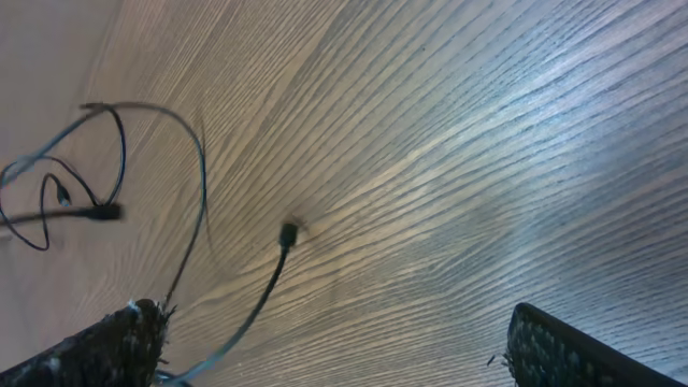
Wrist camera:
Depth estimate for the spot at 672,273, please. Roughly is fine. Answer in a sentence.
It's about 171 millimetres away.

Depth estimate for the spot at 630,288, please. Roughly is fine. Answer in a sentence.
It's about 180 millimetres away.

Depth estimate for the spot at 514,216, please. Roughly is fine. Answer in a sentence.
It's about 208 millimetres away.

